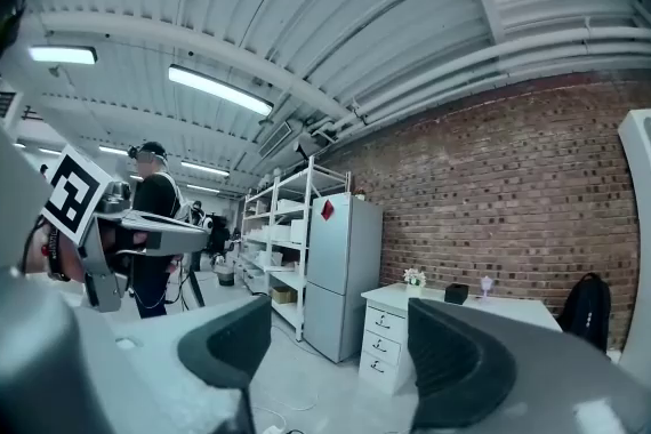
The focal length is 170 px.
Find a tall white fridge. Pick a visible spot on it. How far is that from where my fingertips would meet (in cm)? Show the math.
Where the fingertips would meet: pixel (321, 299), depth: about 10.7 cm
Tall white fridge: pixel (346, 232), depth: about 140.7 cm
Ahead = object depth - fingertip depth = 140.7 - 10.7 = 130.0 cm
Right of the fingertips: about 12.5 cm
Down from the fingertips: about 7.0 cm
Straight-line distance = sqrt(ahead^2 + right^2 + down^2) = sqrt(130.0^2 + 12.5^2 + 7.0^2) = 130.8 cm
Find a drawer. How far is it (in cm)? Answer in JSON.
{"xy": [382, 347], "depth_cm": 105.6}
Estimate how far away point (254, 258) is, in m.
2.940
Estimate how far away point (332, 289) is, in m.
1.431
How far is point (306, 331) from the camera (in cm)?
163.1
